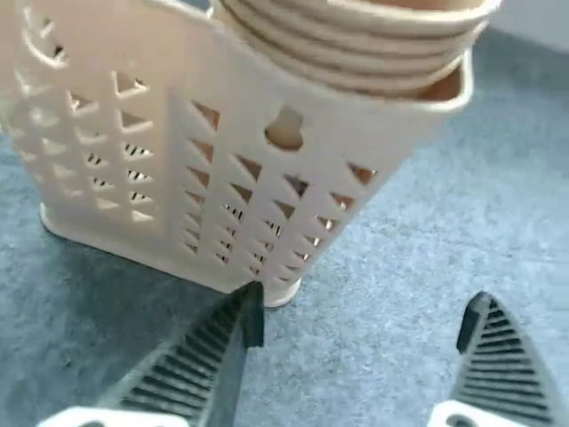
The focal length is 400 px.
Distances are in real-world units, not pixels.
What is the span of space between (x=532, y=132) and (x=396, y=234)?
211 millimetres

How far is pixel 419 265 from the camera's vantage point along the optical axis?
259 mm

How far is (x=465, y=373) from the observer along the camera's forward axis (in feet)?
0.285

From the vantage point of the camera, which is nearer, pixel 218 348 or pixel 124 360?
pixel 218 348

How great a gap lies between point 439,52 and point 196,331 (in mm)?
86

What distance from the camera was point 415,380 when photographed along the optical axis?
0.217 metres

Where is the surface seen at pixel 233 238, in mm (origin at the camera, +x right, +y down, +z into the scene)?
(-26, 11, 170)

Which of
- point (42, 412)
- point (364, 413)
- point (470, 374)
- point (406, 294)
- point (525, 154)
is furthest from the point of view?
point (525, 154)

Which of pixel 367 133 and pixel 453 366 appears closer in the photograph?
pixel 367 133

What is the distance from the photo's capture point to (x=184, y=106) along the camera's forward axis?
4.57 inches

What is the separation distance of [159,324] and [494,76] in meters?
0.399

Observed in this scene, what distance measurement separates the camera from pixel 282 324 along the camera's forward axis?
0.215 m

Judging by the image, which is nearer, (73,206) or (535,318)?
(73,206)

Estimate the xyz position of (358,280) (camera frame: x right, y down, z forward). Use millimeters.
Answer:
(39, 40, 242)

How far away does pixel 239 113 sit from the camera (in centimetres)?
11.2

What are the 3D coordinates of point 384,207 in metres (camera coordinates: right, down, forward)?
(0.063, -0.004, 0.279)

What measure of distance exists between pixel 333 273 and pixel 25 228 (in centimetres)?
16.8

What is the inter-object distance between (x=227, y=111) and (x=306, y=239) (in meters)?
0.063

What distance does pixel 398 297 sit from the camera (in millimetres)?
243

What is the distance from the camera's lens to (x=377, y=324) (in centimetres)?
22.9

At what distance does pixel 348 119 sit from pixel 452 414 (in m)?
0.070

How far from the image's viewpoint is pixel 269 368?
201 mm

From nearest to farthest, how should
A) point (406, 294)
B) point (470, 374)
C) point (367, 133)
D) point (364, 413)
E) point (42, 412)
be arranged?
point (470, 374) < point (367, 133) < point (42, 412) < point (364, 413) < point (406, 294)
